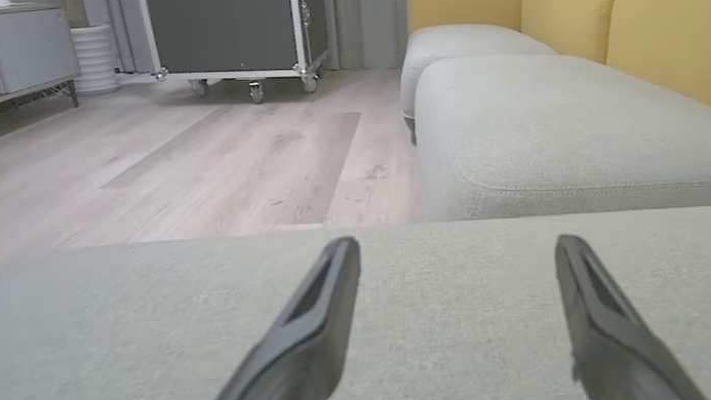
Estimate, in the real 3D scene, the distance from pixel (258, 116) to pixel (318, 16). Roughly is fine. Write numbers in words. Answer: three feet
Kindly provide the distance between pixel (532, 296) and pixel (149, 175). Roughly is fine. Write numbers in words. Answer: five feet
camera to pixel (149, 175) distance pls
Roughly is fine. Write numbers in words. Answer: six feet
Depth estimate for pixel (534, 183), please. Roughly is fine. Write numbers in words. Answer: two feet
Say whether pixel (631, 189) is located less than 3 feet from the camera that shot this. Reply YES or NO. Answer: YES
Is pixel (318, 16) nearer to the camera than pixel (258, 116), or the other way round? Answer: pixel (258, 116)
